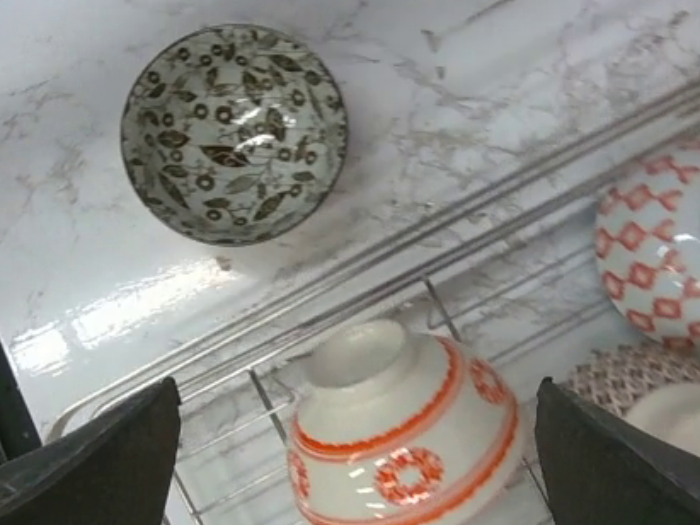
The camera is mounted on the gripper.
Q: How much farther away does the spot at x=166, y=36 sit than the spot at x=99, y=490?
(a) 23.0 in
(b) 79.4 in
(c) 42.7 in
(d) 12.4 in
A: d
Q: From the spot at x=162, y=444, how far is the spot at x=537, y=311?
(a) 3.4 in
(b) 6.3 in
(c) 11.5 in
(d) 21.1 in
A: c
Q: How long would a straight line from the spot at x=99, y=490 to the spot at x=462, y=101 be?
(a) 5.4 in
(b) 3.4 in
(c) 13.7 in
(d) 8.6 in
A: c
